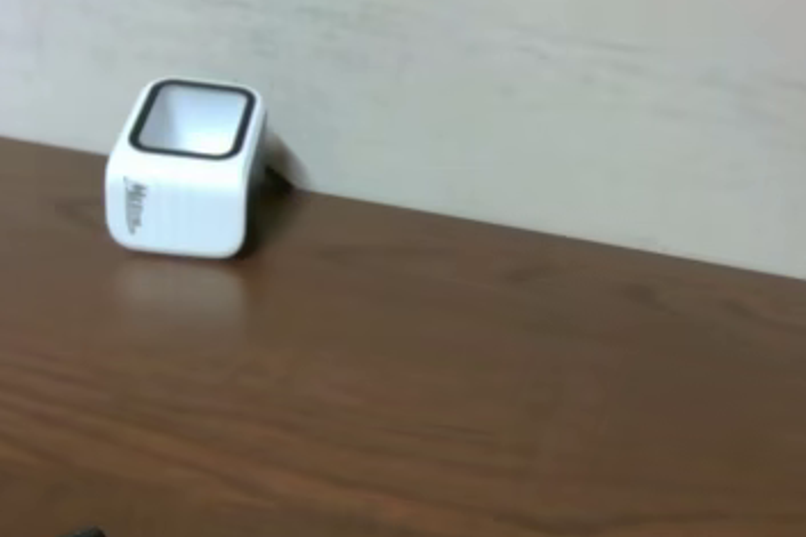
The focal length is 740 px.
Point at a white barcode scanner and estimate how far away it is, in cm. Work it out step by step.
Location: (186, 163)
Opposite edges: (110, 158), (259, 176)
Size in pixels = sqrt((259 - 110)^2 + (176 - 158)^2) = 150 px
Physical size ≈ 9.0 cm
Distance from the camera = focal length * physical size / size in pixels = 740 * 9.0 / 150 = 44.4 cm
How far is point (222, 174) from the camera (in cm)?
46.0
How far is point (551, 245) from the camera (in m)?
0.59
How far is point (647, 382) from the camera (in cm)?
44.0
